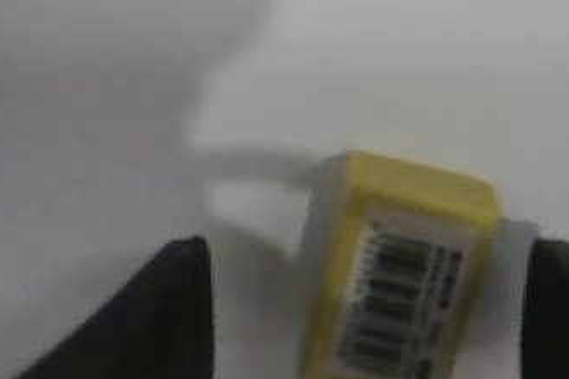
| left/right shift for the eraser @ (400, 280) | 0.5cm to the right. |
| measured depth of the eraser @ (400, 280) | 11.2cm. |
